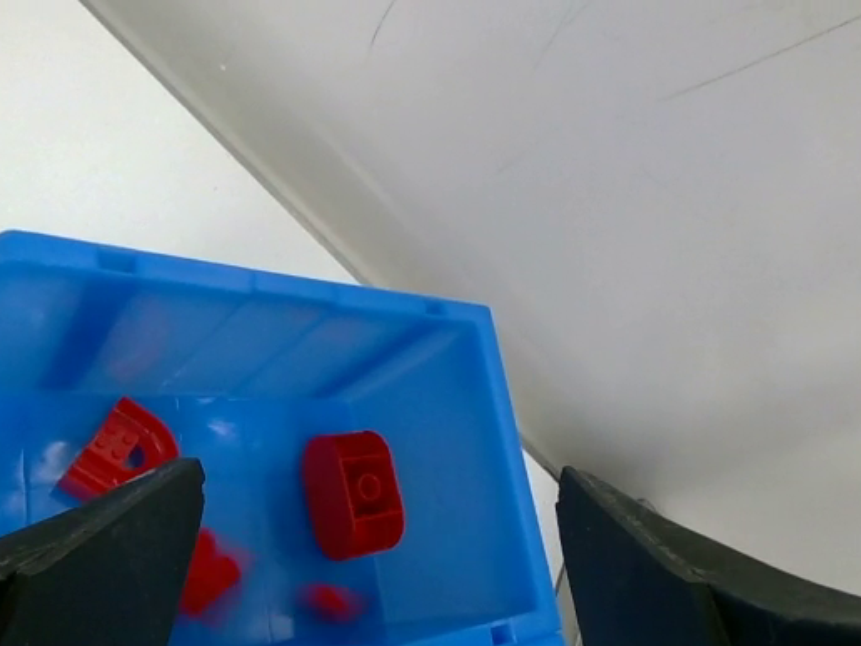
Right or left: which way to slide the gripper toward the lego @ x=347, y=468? My answer: left.
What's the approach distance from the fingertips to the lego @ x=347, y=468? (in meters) 0.102 meters from the fingertips.
